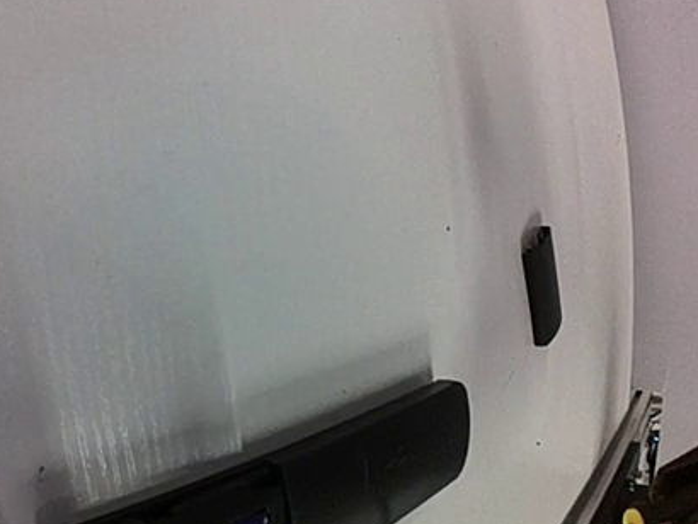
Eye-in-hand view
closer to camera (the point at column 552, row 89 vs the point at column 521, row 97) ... point at column 521, row 97
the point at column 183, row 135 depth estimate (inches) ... 4.8
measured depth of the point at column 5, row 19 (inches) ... 3.5
